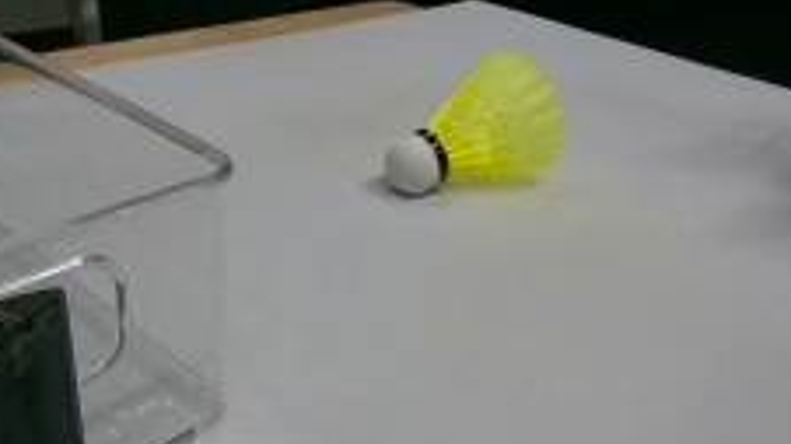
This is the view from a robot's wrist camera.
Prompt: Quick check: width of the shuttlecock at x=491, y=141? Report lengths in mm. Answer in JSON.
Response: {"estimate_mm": 49}

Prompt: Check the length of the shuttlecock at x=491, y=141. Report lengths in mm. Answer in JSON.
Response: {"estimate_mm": 72}

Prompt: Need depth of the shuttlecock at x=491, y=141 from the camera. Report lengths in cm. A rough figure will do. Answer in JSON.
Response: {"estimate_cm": 36}

